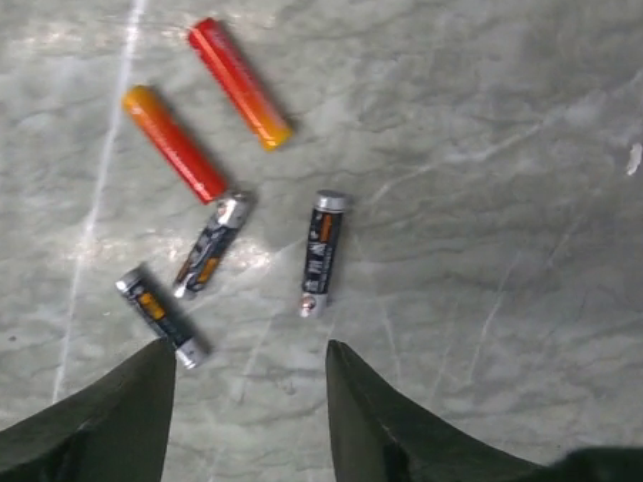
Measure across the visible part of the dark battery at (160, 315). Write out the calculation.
True span ≈ 4.3 cm
Edge pixels: (127, 272), (198, 364)
Span in the image = √((198 - 127)² + (364 - 272)²) = 116 px
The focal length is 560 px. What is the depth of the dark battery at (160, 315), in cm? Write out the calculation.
Distance from the camera = focal length · true span / span in the image = 560 · 4.3 / 116 = 20.8 cm
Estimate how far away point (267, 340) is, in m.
0.207
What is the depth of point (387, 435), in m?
0.083
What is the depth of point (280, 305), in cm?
20.1
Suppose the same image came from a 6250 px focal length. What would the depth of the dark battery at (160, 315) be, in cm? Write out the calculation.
Distance from the camera = focal length · true span / span in the image = 6250 · 4.3 / 116 = 231.7 cm
